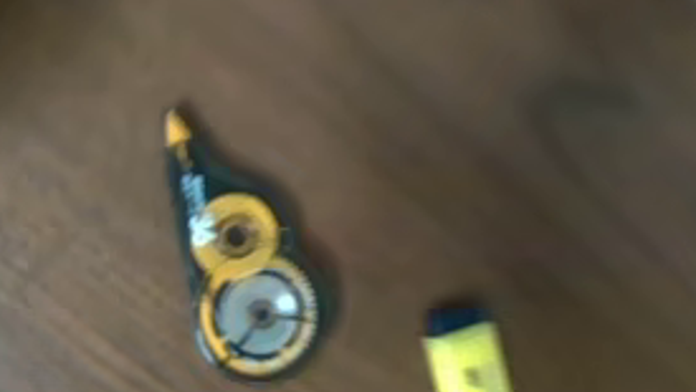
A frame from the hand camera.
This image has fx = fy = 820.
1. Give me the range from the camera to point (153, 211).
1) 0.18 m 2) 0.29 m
2
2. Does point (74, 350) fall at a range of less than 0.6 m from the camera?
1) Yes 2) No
1
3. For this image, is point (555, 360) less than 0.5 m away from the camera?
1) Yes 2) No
1
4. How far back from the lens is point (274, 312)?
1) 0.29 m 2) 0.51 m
1
